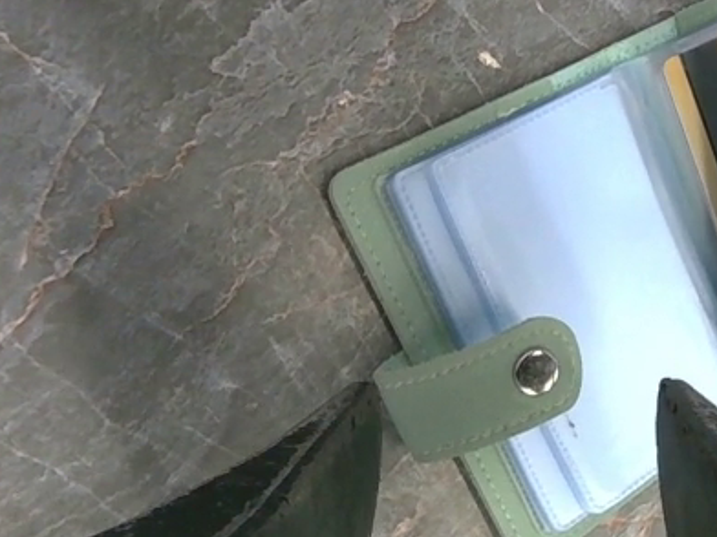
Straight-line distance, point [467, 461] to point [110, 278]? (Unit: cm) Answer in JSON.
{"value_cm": 8.3}

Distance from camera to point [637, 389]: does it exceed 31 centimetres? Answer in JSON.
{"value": false}

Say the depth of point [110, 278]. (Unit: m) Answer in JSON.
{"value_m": 0.162}

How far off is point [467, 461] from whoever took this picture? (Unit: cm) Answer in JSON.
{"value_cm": 17.8}

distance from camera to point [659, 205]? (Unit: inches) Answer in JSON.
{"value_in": 7.3}

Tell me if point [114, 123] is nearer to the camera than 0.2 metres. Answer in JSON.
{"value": true}

